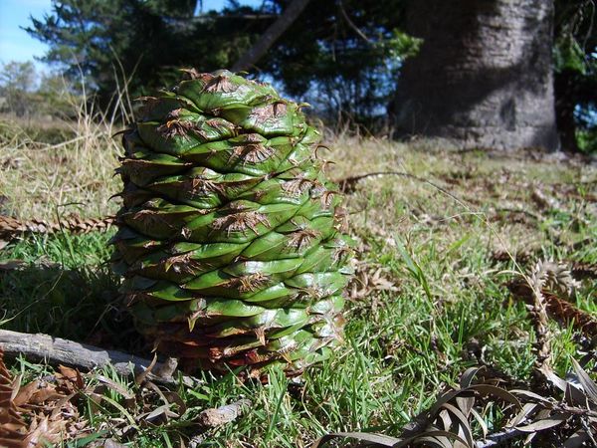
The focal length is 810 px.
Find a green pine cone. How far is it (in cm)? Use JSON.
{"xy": [229, 229], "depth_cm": 66.6}
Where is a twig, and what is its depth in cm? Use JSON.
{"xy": [223, 413], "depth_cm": 65.1}
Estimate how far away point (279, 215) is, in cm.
68.0
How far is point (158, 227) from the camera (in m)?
0.676
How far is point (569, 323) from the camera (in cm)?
82.6
